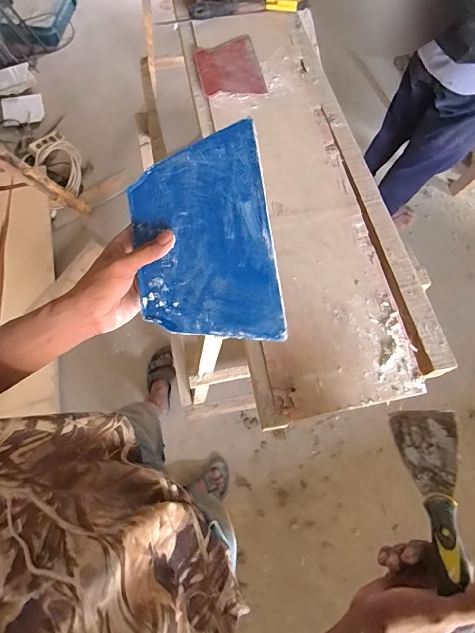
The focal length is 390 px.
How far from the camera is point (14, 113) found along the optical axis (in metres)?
1.937

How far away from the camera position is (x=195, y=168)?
1.270 feet

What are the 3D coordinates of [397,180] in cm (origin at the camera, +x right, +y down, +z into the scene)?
(60.9, -51.9, 142.8)

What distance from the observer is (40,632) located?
22.7 centimetres

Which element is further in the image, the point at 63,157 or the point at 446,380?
the point at 63,157

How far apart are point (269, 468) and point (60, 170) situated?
1663mm

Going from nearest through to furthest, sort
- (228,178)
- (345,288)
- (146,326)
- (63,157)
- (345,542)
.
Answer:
(228,178) < (345,288) < (345,542) < (146,326) < (63,157)

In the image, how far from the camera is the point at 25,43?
2131 mm

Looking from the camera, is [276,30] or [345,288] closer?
[345,288]

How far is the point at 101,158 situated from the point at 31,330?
5.966 ft

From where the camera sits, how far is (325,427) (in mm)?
1467

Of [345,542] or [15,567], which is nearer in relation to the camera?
[15,567]

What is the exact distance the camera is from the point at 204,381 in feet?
3.234

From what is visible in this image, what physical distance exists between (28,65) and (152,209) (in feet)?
7.780

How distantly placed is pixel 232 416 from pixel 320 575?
0.567m

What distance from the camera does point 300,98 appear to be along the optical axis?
0.696m

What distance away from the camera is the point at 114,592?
30.0 cm

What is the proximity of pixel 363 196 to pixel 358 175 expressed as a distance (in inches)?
1.76

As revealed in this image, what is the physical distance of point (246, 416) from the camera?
1.502 meters

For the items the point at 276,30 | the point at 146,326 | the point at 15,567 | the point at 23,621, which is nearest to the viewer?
the point at 23,621

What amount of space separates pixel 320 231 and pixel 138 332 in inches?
42.90

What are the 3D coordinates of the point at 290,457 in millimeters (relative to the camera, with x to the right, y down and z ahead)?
(187, 498, 1418)

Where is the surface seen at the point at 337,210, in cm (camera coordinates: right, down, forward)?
(16.4, -17.4, 61.6)
